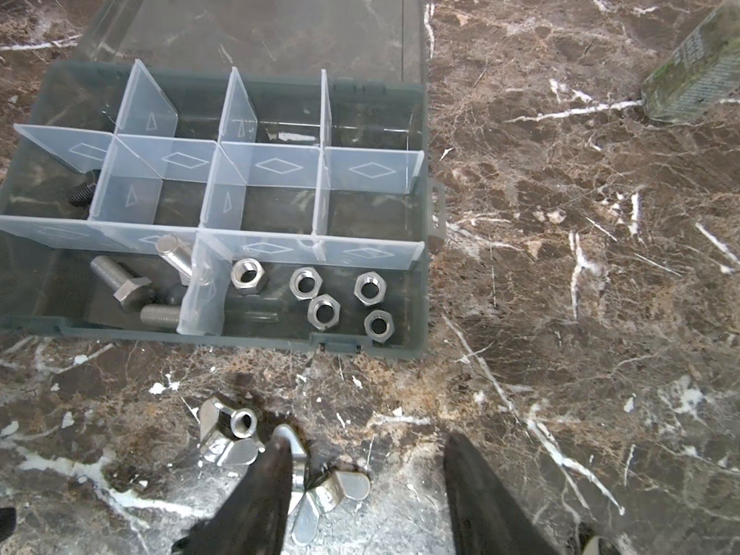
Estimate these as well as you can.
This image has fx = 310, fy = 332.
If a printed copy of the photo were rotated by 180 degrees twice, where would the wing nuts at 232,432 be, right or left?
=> Left.
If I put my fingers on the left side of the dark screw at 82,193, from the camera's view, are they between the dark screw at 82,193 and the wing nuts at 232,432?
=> No.
